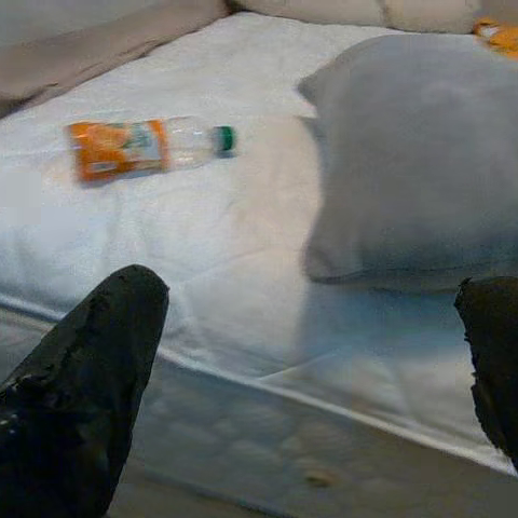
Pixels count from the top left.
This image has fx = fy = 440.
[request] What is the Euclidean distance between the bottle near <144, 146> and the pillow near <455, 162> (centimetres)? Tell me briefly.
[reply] That's roughly 31.6 cm.
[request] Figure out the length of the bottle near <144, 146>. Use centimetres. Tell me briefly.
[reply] I'd say 17.9 cm.
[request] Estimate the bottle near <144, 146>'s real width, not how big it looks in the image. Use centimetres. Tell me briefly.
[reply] It measures about 5.7 cm.
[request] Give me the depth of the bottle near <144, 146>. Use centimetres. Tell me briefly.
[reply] 46.0 cm, roughly.
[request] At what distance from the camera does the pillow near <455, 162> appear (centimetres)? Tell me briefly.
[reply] I'd say 28.4 cm.
